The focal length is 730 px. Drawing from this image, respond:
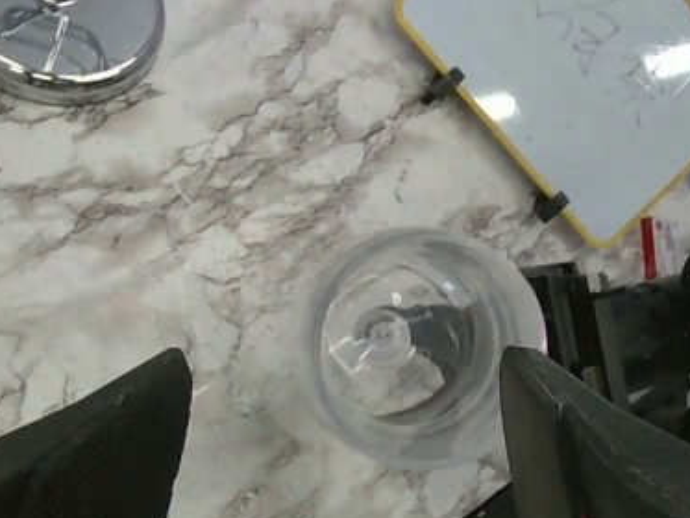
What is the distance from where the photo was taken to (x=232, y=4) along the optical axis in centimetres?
56.4

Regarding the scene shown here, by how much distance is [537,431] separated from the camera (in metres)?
0.11

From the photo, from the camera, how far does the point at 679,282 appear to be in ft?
1.27

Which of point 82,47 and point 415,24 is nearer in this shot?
point 82,47

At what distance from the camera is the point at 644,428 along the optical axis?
0.309ft

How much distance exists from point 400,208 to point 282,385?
181 millimetres

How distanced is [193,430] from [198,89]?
0.24 m

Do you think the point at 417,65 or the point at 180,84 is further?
the point at 417,65

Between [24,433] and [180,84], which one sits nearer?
[24,433]

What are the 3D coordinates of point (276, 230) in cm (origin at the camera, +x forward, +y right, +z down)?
(53.3, -4.9, -2.1)

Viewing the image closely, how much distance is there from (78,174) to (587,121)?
0.43 metres

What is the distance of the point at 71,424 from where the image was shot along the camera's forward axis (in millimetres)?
101

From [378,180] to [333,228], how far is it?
62mm

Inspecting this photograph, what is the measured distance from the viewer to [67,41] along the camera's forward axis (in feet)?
1.54

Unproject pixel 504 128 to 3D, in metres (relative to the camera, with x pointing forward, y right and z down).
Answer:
(0.635, 0.141, -0.115)

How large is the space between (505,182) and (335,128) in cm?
17.7

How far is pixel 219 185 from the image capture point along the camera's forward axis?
51.9cm

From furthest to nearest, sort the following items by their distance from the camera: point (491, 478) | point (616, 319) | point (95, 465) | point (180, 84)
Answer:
point (491, 478), point (180, 84), point (616, 319), point (95, 465)

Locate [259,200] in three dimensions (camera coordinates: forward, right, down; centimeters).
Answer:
(53.2, -6.1, -4.2)

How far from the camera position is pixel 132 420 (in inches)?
4.40

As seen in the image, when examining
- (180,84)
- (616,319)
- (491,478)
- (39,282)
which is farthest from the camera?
(491,478)

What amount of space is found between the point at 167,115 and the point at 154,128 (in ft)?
0.05

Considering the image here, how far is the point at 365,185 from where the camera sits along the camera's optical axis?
581 millimetres
